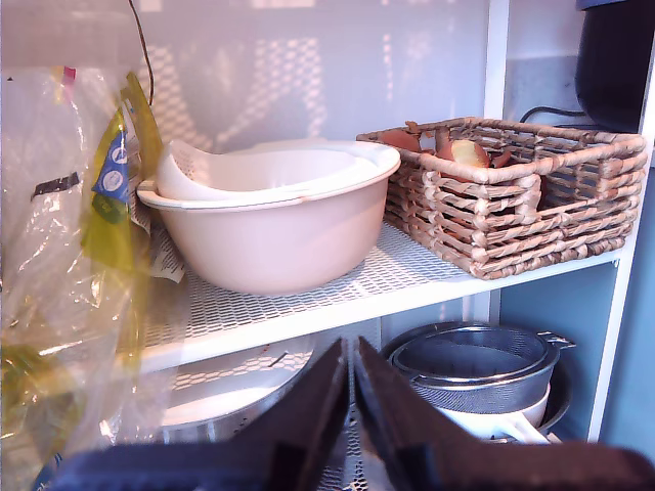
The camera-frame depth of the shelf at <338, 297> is 16.2 inches.
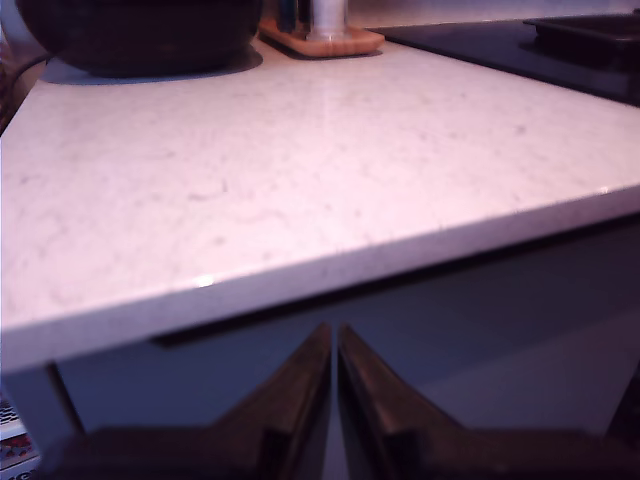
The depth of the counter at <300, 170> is 10.1 inches.
